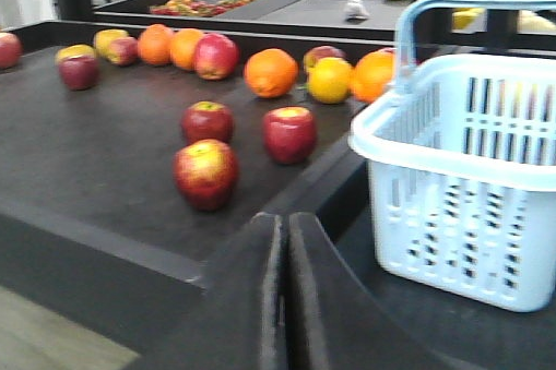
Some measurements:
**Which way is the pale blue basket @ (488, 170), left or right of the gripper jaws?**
Right!

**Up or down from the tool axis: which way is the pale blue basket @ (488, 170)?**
Down

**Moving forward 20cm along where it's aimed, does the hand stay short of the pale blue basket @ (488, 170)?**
yes

